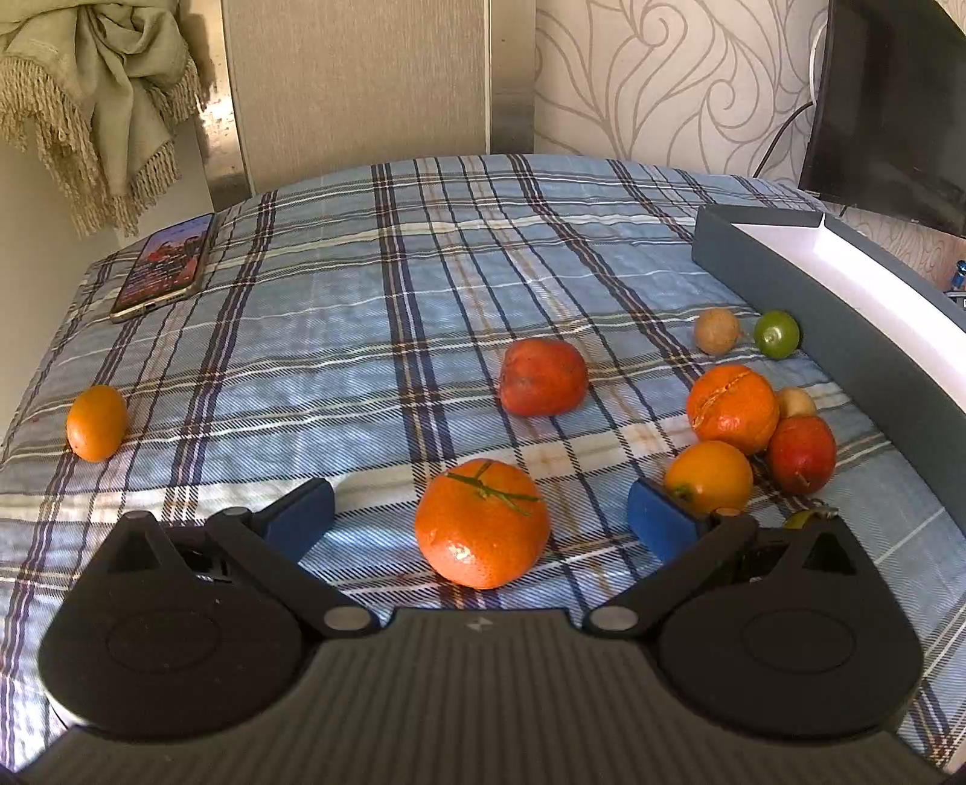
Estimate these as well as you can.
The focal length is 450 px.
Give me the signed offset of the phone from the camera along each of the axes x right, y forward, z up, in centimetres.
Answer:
(-25.7, 29.2, 9.3)
